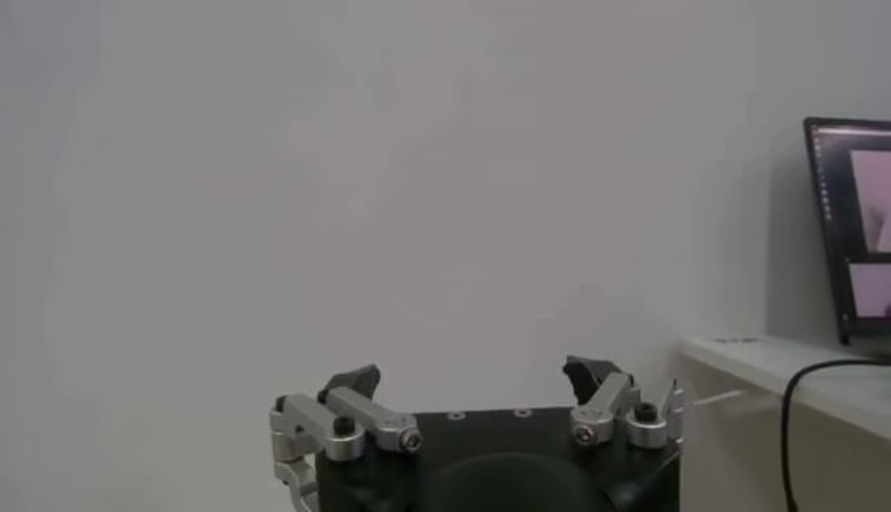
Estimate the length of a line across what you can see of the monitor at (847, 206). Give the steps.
Physical size ≈ 23.2 cm
Opposite edges: (847, 118), (847, 345)
Apparent size = 345 - 118 = 227 px
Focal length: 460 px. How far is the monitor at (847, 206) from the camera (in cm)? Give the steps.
Distance = focal length * physical size / apparent size = 460 * 23.2 / 227 = 47.0 cm
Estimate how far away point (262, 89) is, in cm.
45.5
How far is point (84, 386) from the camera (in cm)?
45.6
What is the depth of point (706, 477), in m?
0.495
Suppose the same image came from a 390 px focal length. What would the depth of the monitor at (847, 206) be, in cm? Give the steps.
Distance = focal length * physical size / apparent size = 390 * 23.2 / 227 = 39.9 cm
